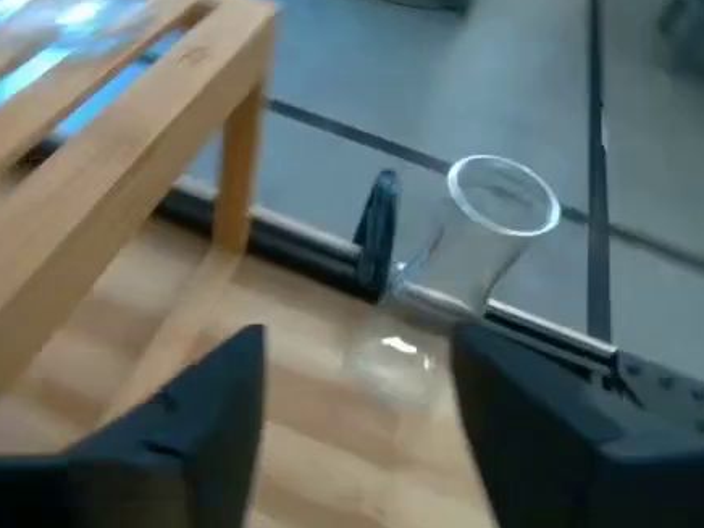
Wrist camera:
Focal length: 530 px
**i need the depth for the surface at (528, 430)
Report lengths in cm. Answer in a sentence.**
In this image, the depth of the surface at (528, 430) is roughly 7.6 cm.

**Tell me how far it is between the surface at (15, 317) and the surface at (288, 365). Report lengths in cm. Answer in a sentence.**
The surface at (288, 365) lies at a distance from the surface at (15, 317) of about 19.9 cm.

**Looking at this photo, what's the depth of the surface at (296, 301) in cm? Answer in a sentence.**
The estimated depth of the surface at (296, 301) from the camera is 33.0 cm.

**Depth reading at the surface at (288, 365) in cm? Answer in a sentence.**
The z-distance from the camera to the surface at (288, 365) is 30.1 cm.

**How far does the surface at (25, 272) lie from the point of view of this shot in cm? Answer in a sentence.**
The surface at (25, 272) sits 11.2 cm from the camera.

